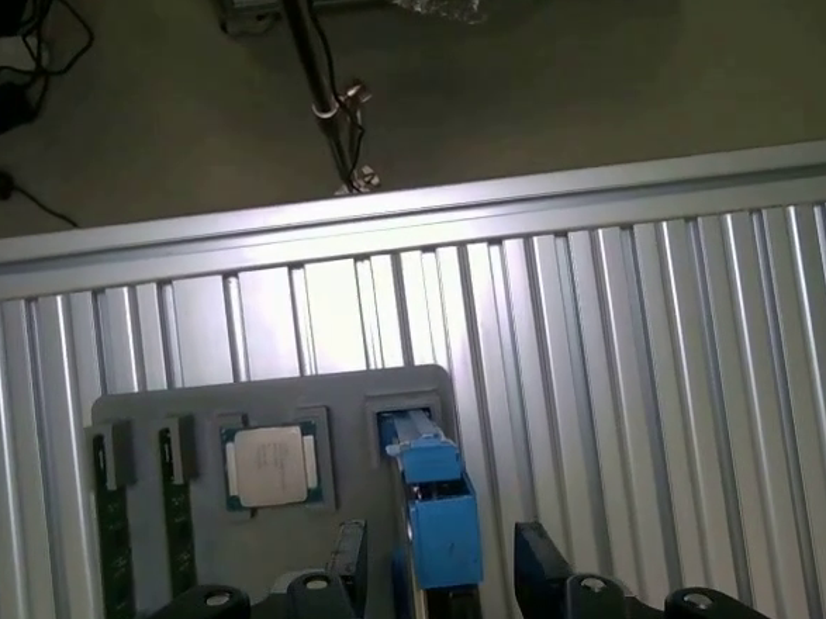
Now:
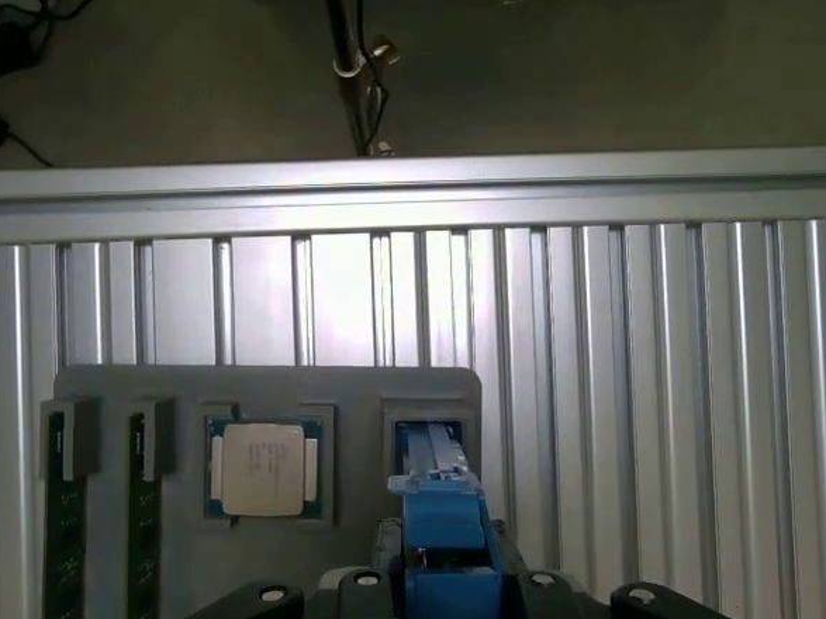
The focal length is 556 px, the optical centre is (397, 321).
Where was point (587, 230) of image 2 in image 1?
[536, 239]
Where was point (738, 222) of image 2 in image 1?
[665, 221]
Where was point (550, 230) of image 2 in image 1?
[506, 242]
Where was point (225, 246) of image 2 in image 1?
[233, 280]
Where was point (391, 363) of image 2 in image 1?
[381, 366]
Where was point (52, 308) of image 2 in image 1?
[92, 345]
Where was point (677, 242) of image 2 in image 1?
[614, 244]
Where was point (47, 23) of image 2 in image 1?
[42, 79]
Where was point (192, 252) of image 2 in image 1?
[205, 288]
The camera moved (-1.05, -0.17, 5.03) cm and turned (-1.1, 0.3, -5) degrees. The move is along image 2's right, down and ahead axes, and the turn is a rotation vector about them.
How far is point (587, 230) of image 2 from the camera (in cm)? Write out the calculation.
Match in image 1: (536, 239)
Lens distortion: small
With the camera's turn undone = (536, 239) rotated by (1.1, -0.3, 5) degrees = (540, 241)
Disparity in x = 540 − 587 = -47 px
Pixels from centre = 540 − 397 = 143 px
Depth = (focal length × move right − pixels from centre × move ahead) / disparity = (556 × (-1.05) − 143 × 5.03) / (-47) = (-583.8 − 719.29) / (-47) = -1303.09 / (-47) = 27.7 cm
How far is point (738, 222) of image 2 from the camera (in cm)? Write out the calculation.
Match in image 1: (665, 221)
Lens distortion: small
With the camera's turn undone = (665, 221) rotated by (1.1, -0.3, 5) degrees = (670, 234)
Disparity in x = 670 − 738 = -68 px
Pixels from centre = 670 − 397 = 273 px
Depth = (focal length × move right − pixels from centre × move ahead) / disparity = (556 × (-1.05) − 273 × 5.03) / (-68) = (-583.8 − 1373.19) / (-68) = -1956.99 / (-68) = 28.8 cm
